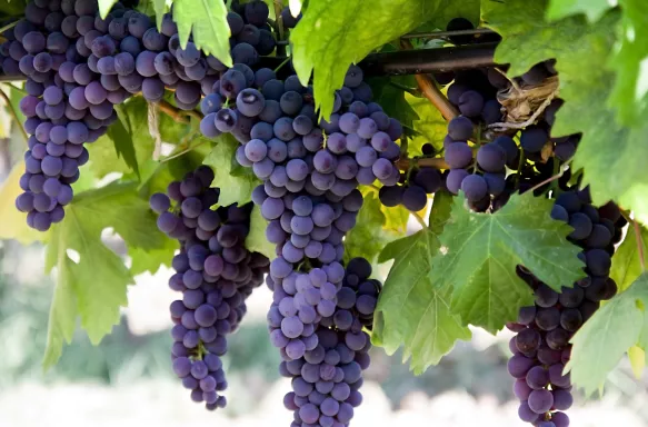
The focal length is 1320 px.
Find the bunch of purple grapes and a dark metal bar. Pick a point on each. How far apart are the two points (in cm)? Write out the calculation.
Bunch of purple grapes: pixel (307, 210), depth ≈ 86.9 cm
Dark metal bar: pixel (429, 60), depth ≈ 86.8 cm
Offset in the image plane ≈ 12.7 cm
Depth offset = 86.9 - 86.8 = 0.1 cm
Straight-line distance = sqrt(offset in the image plane^2 + depth offset^2) = sqrt(12.7^2 + 0.1^2) = 12.7 cm
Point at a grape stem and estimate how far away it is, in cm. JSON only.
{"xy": [432, 91], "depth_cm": 91.3}
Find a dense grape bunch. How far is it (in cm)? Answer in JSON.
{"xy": [206, 279], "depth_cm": 102.8}
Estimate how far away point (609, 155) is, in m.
0.73
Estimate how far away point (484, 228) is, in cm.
82.0
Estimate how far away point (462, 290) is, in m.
0.82
